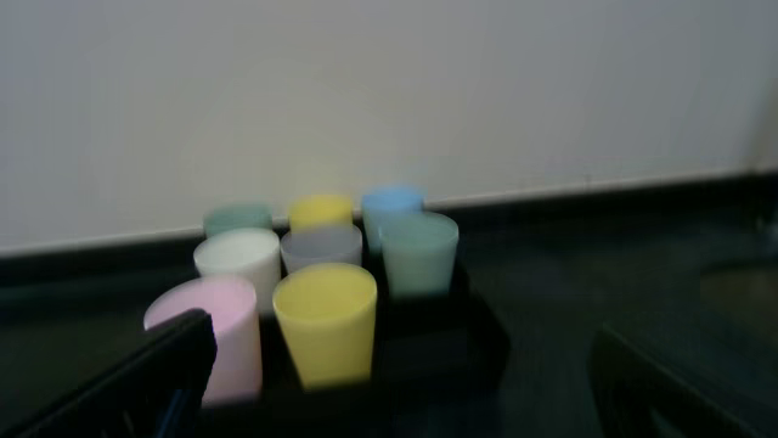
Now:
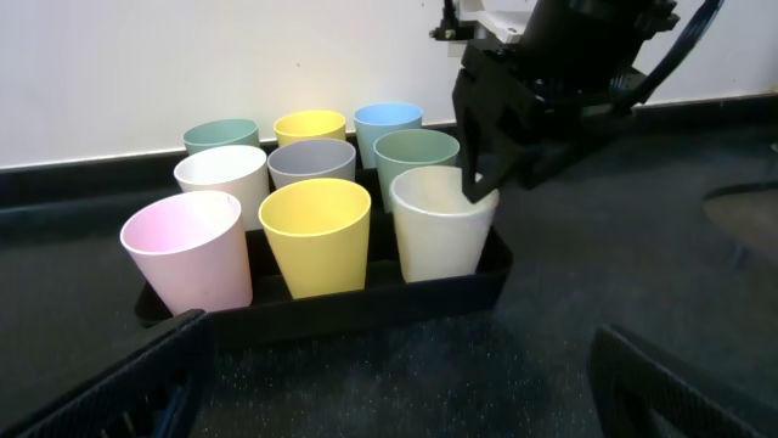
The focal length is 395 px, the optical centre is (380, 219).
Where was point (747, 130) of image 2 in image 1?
[732, 208]
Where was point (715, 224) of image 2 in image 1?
[710, 304]
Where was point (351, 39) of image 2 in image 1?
[358, 132]
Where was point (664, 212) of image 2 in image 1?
[659, 291]
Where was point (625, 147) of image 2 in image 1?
[618, 225]
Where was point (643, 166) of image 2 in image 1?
[636, 243]
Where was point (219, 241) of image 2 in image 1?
[234, 328]
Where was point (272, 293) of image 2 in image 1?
[280, 376]
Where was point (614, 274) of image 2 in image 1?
hidden
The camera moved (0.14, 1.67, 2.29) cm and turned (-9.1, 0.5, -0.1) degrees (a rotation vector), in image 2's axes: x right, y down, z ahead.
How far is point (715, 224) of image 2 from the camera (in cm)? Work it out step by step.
Match in image 1: (710, 304)
Lens distortion: small
Without the rotation = (710, 304) rotated by (9.1, -0.5, 0.1) degrees = (697, 240)
Disparity in x = 697 - 715 = -18 px
Pixels from centre = 697 - 380 = 317 px
Depth = (focal length * move right - pixels from centre * move ahead) / disparity = (395 * 0.14 - 317 * 2.29) / (-18) = (55.3 - 725.93) / (-18) = -670.63 / (-18) = 37.3 cm
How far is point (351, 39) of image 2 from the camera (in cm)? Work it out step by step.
Match in image 1: (358, 132)
Lens distortion: small
Without the rotation = (358, 132) rotated by (9.1, -0.5, 0.1) degrees = (354, 63)
Disparity in y = 63 - 39 = 24 px
Pixels from centre = 63 - 219 = -156 px
Depth = (focal length * move down - pixels from centre * move ahead) / disparity = (395 * 1.67 - (-156) * 2.29) / 24 = (659.65 - (-357.24)) / 24 = 1016.89 / 24 = 42.4 cm
